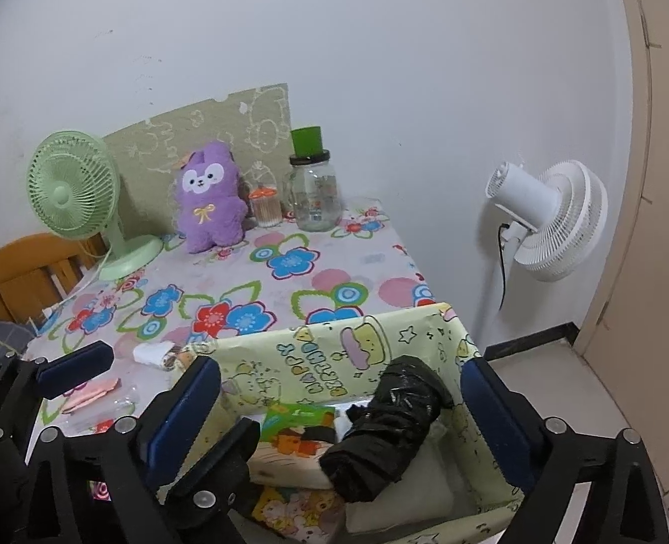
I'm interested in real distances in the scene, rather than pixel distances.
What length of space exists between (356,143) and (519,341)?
0.979 m

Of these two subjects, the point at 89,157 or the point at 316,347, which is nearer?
the point at 316,347

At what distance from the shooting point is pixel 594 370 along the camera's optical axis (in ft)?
2.959

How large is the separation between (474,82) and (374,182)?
34.7 centimetres

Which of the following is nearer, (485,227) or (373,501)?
(373,501)

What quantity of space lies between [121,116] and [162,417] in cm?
74.6

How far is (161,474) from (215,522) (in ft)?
0.074

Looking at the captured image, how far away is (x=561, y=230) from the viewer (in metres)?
0.491

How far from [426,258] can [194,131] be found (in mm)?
650

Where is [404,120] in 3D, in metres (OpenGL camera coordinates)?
(0.152, 0.331, -0.604)

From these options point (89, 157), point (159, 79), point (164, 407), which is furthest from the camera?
point (159, 79)

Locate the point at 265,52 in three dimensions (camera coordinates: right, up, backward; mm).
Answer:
(-143, 448, -503)

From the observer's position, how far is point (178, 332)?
1.210ft

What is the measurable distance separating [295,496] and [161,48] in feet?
2.544

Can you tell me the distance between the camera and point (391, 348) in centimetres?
21.8

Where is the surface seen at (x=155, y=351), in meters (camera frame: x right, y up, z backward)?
(-0.212, -0.094, -0.314)

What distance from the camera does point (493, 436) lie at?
0.078 m

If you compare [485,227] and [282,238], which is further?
[485,227]

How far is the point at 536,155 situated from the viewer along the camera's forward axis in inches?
25.63

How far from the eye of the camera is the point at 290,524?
14.5cm

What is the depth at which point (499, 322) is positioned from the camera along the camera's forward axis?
3.174 feet

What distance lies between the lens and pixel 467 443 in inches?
6.48

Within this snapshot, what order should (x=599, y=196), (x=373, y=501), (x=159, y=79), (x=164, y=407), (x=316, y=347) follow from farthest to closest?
(x=159, y=79), (x=599, y=196), (x=316, y=347), (x=373, y=501), (x=164, y=407)
